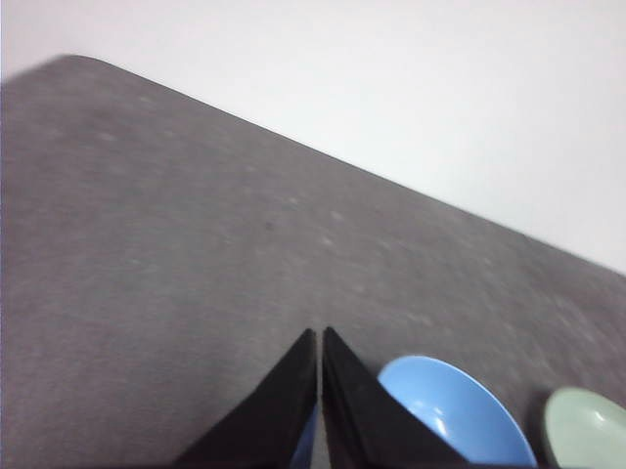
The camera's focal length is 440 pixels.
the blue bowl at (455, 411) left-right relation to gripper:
right
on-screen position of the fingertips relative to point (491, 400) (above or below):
above
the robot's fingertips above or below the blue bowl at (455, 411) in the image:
above
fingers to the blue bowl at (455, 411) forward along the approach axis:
19.6 centimetres
